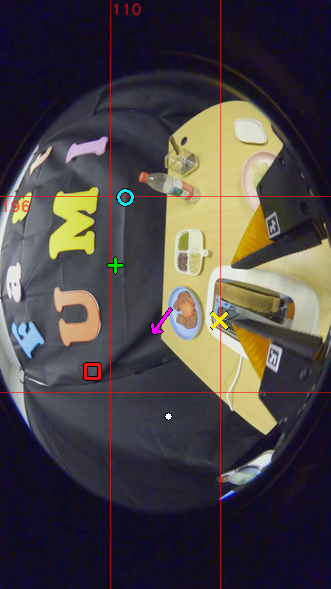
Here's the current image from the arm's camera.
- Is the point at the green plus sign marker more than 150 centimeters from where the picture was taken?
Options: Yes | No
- No
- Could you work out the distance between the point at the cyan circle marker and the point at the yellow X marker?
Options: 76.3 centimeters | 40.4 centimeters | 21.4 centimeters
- 76.3 centimeters
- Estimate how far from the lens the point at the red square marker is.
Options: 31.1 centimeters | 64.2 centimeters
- 64.2 centimeters
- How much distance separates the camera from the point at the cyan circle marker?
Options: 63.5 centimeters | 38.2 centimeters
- 63.5 centimeters
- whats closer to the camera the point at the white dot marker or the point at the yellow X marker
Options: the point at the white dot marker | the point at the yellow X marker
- the point at the yellow X marker
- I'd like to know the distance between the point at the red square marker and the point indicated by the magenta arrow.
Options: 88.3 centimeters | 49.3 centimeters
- 49.3 centimeters
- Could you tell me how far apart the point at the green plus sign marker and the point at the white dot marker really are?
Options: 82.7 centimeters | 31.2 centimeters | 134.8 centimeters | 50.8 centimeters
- 82.7 centimeters
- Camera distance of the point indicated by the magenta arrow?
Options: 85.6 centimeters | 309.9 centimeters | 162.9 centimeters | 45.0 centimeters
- 85.6 centimeters
